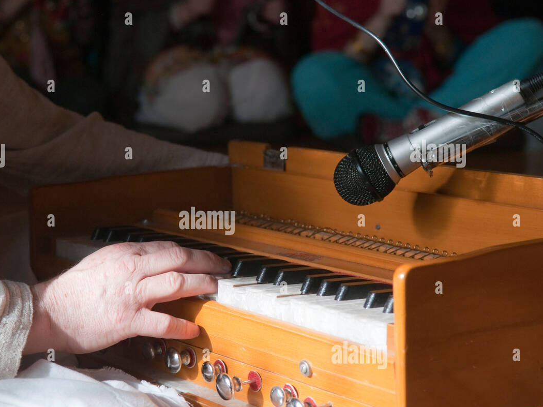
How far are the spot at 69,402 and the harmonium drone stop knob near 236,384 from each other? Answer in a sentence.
Taking depth into account, the spot at 69,402 and the harmonium drone stop knob near 236,384 are 148 mm apart.
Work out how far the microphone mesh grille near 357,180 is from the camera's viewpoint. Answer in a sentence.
Measured from the camera, the microphone mesh grille near 357,180 is 1112 mm away.
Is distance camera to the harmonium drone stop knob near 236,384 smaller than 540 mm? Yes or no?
No
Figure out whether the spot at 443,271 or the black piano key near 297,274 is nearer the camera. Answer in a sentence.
Between the black piano key near 297,274 and the spot at 443,271, the one that comes first in depth is the spot at 443,271.
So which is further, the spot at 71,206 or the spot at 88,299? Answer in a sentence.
Between the spot at 71,206 and the spot at 88,299, the one lying at greater depth is the spot at 71,206.
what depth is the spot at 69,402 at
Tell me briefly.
The spot at 69,402 sits 1012 mm from the camera.
